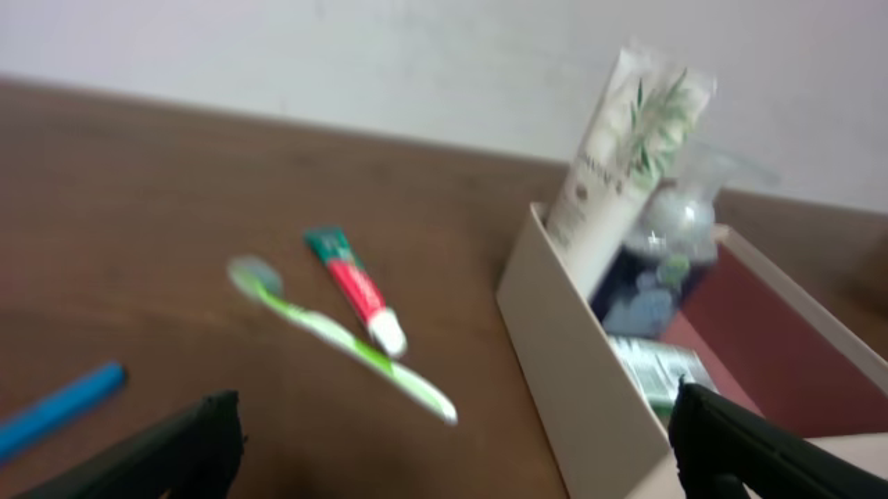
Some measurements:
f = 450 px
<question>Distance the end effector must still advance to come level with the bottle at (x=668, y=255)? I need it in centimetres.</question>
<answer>The bottle at (x=668, y=255): 20.4 cm.</answer>
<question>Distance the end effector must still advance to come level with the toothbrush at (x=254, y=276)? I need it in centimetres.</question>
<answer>The toothbrush at (x=254, y=276): 20.7 cm.</answer>
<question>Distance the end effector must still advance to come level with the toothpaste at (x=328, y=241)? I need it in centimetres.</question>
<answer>The toothpaste at (x=328, y=241): 26.2 cm.</answer>
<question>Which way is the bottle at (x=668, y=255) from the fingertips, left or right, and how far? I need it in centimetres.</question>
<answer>Maybe 15.1 cm right.</answer>
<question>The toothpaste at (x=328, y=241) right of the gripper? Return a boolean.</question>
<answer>false</answer>
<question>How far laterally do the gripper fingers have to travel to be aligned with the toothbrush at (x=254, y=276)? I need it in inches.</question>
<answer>Best guess: 5.4 in left.</answer>
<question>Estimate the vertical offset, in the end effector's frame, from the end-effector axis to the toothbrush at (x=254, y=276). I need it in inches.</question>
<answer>Shift 3.3 in down.</answer>
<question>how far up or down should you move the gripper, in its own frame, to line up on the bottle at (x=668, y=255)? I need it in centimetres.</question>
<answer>The gripper's vertical error to the bottle at (x=668, y=255), expressed in its own frame, is 6.6 cm down.</answer>
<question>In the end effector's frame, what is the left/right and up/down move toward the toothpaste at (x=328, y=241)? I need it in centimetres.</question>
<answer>The gripper should go 9.7 cm left and 8.3 cm down.</answer>
